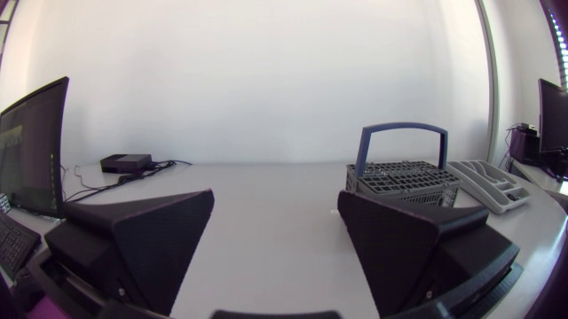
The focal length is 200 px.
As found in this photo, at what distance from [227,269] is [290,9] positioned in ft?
2.868

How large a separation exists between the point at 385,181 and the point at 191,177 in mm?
605

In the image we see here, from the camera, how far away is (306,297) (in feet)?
0.697

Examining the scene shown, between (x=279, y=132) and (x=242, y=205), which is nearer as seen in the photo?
(x=242, y=205)

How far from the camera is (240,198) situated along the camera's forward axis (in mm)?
517

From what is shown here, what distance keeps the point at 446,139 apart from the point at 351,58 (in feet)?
1.822

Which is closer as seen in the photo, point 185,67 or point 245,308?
point 245,308

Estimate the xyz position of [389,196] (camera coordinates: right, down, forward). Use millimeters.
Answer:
(164, 75, 251)

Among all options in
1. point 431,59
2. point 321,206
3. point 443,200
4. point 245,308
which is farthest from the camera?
point 431,59

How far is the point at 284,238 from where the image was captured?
350 mm

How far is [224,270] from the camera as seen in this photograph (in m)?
0.263

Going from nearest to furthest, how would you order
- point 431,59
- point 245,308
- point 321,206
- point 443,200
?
point 245,308 < point 443,200 < point 321,206 < point 431,59

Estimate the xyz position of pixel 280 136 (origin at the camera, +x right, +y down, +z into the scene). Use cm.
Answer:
(1.7, -3.4, 80.3)

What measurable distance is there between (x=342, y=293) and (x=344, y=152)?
26.21 inches

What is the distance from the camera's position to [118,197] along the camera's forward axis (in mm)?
463

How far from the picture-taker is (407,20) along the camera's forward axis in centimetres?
68.6

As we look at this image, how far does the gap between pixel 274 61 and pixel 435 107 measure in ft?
2.729

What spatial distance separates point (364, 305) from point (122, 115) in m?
1.107

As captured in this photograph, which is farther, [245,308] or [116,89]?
[116,89]

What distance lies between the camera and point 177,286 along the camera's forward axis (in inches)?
2.36

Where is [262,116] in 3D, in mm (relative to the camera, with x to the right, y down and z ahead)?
(-53, -110, 786)

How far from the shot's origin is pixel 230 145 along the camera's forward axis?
2.655 feet

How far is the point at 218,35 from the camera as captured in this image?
712mm
